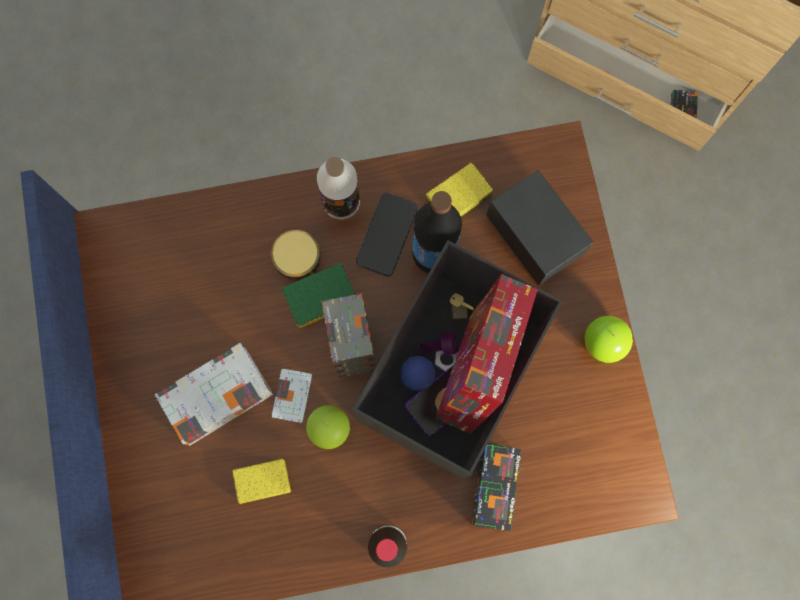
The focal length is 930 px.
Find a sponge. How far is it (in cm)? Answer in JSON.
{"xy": [261, 481], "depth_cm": 155.2}
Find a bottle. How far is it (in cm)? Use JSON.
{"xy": [338, 188], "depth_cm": 154.0}
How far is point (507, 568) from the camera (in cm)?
243.1
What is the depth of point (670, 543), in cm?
244.5
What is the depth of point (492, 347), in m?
1.366
